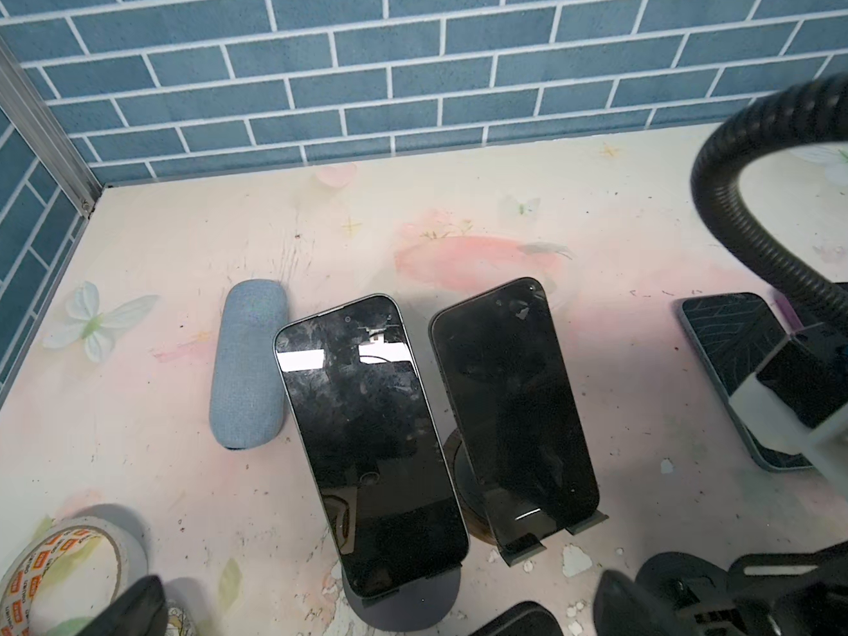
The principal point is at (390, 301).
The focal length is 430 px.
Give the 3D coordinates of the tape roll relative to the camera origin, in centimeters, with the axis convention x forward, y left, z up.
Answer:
[28.9, 24.6, -17.9]
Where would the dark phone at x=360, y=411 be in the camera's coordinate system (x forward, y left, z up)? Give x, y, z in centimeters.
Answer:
[23.3, 0.8, -3.5]
